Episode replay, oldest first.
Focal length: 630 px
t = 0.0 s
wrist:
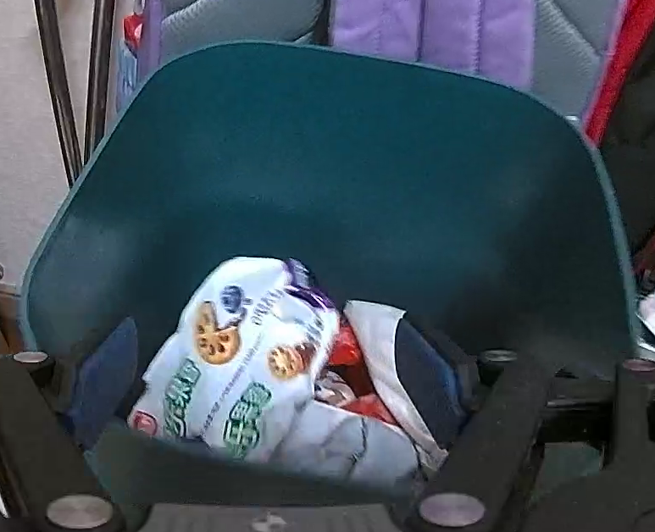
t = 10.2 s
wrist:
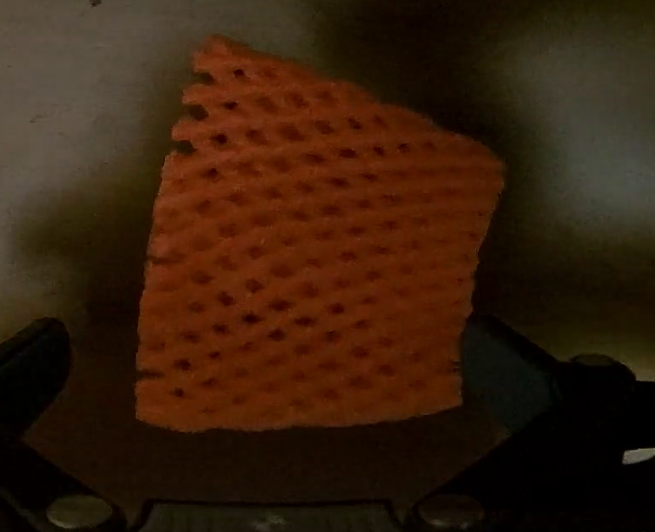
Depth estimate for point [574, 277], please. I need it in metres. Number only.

0.179

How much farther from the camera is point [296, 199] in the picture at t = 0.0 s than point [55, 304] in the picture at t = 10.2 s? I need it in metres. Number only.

0.221

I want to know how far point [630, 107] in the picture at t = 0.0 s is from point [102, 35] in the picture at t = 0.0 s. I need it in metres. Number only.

0.452

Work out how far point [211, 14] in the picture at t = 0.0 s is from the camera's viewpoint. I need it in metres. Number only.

0.334

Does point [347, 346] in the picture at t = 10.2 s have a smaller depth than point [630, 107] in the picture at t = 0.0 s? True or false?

True

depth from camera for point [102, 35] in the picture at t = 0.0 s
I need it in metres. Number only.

0.489

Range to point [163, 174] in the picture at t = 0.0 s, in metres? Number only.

0.313

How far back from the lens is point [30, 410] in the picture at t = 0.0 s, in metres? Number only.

0.079

